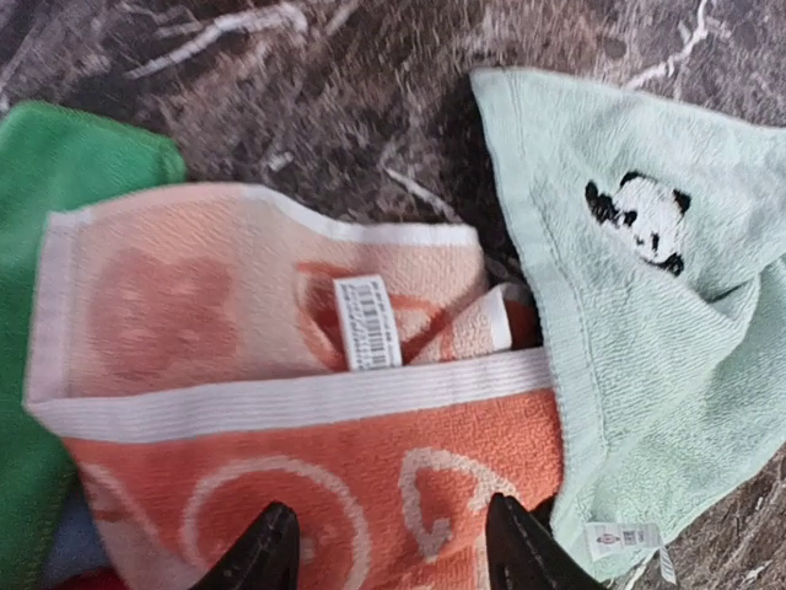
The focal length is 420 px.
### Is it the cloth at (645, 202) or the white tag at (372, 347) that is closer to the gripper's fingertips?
The white tag.

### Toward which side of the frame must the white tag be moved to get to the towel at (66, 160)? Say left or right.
Left.

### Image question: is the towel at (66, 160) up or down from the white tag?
Up.

